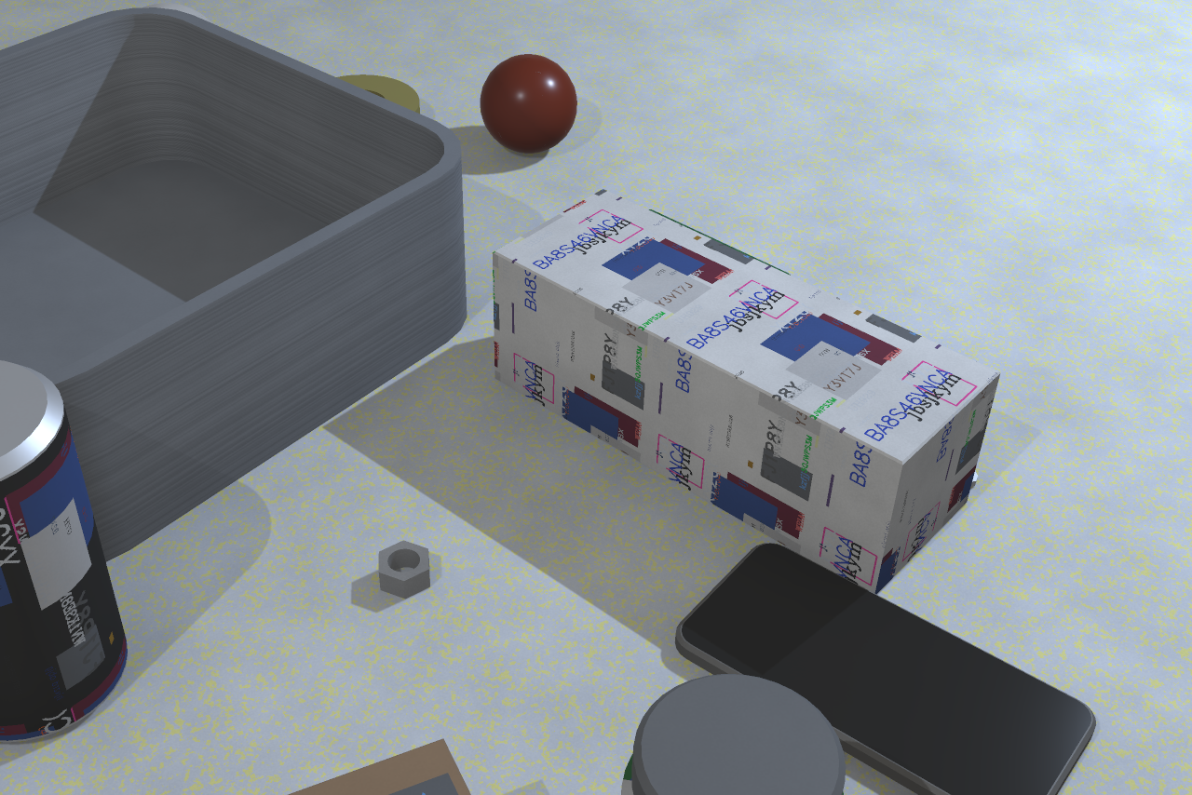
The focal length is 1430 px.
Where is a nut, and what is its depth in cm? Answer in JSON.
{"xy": [402, 559], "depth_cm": 56.1}
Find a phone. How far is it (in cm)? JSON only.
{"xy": [887, 680], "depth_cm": 51.5}
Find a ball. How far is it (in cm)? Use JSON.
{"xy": [528, 103], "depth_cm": 78.5}
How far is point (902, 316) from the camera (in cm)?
70.7
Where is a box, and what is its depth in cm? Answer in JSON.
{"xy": [742, 384], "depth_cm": 55.0}
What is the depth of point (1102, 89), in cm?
90.8
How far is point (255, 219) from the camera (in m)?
0.76
